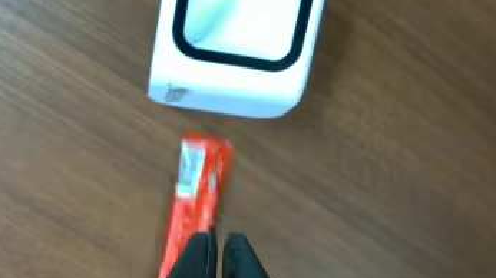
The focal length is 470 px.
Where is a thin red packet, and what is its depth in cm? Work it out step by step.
Position in the image: (205, 158)
Edges: (172, 211), (215, 219)
Apparent size = √((215 - 172)² + (219 - 211)²) = 44 px
Physical size ≈ 2.8 cm
Depth = focal length × physical size / apparent size = 470 × 2.8 / 44 = 29.9 cm
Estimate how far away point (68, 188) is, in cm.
29.9
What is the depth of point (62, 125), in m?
0.30
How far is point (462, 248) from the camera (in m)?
0.34
